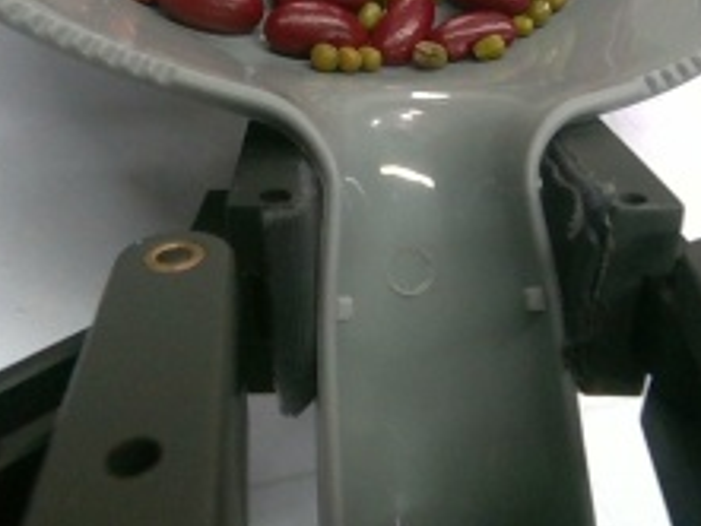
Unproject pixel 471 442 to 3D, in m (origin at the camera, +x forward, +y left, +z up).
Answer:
(0.076, -0.013, -0.019)

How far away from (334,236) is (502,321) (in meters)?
0.022

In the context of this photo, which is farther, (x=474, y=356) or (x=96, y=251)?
(x=96, y=251)

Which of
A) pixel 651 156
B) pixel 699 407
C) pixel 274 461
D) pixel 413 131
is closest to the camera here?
pixel 699 407

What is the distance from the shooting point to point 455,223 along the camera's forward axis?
86 millimetres

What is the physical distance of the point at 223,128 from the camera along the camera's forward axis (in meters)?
0.134

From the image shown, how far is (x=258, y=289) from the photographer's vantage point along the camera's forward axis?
7.7cm

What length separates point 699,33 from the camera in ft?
0.297

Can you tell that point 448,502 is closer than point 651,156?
Yes

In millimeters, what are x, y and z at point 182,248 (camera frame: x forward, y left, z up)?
(74, 18, 2)

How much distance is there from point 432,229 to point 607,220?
0.86 inches

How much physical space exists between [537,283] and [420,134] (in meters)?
0.024

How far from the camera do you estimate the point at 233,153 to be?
0.133 m

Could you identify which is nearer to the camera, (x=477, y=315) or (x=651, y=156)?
(x=477, y=315)

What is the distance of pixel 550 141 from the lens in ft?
0.277

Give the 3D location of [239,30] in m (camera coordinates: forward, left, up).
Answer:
(0.109, 0.018, 0.038)

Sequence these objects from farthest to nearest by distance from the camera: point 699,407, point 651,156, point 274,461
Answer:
point 651,156 → point 274,461 → point 699,407

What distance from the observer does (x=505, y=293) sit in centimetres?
8.1

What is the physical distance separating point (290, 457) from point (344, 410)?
0.047 meters

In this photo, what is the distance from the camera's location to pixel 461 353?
80 millimetres

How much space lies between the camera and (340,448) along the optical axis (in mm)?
76

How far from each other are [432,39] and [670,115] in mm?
82

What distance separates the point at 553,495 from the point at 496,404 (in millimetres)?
11
